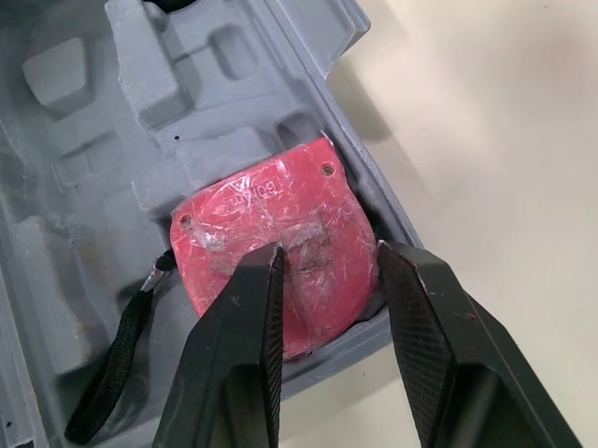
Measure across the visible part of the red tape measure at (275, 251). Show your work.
True size ≈ 5.5 cm
Edges: (238, 173), (319, 345)
Size in pixels = √((319 - 238)² + (345 - 173)²) = 190 px
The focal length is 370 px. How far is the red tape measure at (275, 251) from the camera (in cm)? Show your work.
Distance = focal length · true size / size in pixels = 370 · 5.5 / 190 = 10.7 cm
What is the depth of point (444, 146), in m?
0.122
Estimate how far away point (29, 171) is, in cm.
13.5
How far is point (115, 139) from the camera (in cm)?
13.5
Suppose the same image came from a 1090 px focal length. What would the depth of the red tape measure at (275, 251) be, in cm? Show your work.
Distance = focal length · true size / size in pixels = 1090 · 5.5 / 190 = 31.6 cm
